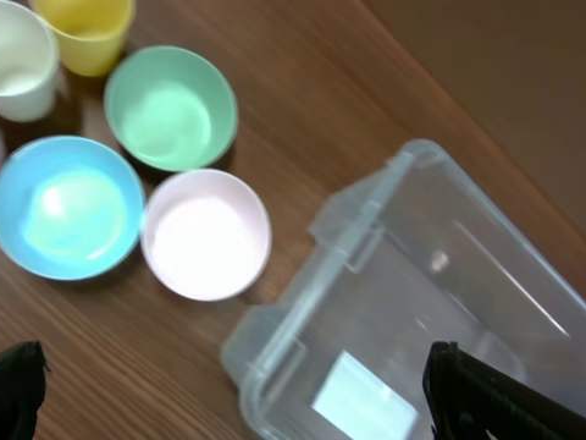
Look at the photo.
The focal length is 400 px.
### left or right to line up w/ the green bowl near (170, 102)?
Looks like left.

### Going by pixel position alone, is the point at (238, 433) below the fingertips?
Yes.

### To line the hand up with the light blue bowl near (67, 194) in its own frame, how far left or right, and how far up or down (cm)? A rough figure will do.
Move 16 cm left and 7 cm down.

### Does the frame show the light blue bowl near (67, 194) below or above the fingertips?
In the frame, the light blue bowl near (67, 194) is above the fingertips.

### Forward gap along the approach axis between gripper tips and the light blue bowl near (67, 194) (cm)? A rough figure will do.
27 cm in the pointing direction.

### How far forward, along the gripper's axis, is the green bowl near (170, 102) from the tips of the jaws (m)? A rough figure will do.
The green bowl near (170, 102) is 0.35 m ahead.

